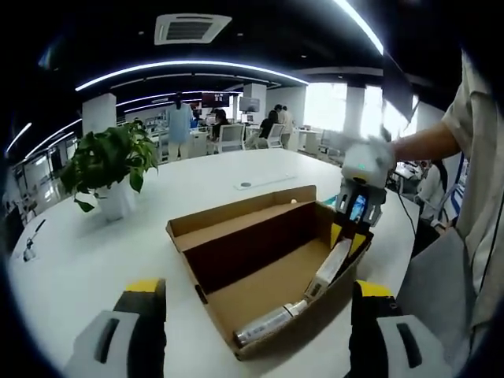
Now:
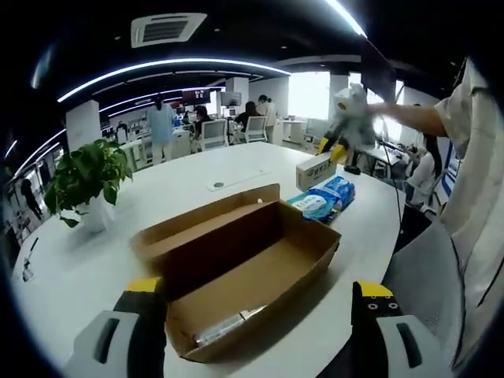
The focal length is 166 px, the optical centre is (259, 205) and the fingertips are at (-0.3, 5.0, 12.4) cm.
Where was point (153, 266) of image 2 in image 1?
[184, 258]
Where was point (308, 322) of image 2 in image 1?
[339, 320]
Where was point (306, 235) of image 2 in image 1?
[340, 237]
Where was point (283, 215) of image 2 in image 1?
[319, 215]
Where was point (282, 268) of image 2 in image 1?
[317, 266]
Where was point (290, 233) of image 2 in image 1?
[324, 234]
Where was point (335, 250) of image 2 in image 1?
[366, 250]
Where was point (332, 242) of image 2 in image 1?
[367, 242]
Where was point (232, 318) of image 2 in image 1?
[277, 311]
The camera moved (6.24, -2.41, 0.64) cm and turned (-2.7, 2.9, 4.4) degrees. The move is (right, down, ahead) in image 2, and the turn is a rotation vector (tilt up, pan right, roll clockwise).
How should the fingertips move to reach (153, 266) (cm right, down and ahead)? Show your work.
Same point in image 1: (184, 258)
Lens distortion: too large to triangulate
Estimated depth ≈ 20.9 cm
Right of the camera ≈ -16.6 cm
Down from the camera ≈ 9.5 cm
From the fingertips = (right, down, depth) - fingertips = (-16.6, 9.5, 20.9) - (-0.3, 5.0, 12.4) = (-16.3, 4.5, 8.5) cm
Would the fingertips close on that exact spot? no
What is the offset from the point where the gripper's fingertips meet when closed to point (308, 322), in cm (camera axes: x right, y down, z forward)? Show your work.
Same point in image 1: (339, 320)
Lens distortion: too large to triangulate
Estimated depth ≈ 21.0 cm
Right of the camera ≈ 7.7 cm
Down from the camera ≈ 18.7 cm
From the fingertips = (right, down, depth) - fingertips = (7.7, 18.7, 21.0) - (-0.3, 5.0, 12.4) = (8.0, 13.7, 8.6) cm
Would the fingertips close on that exact spot? no
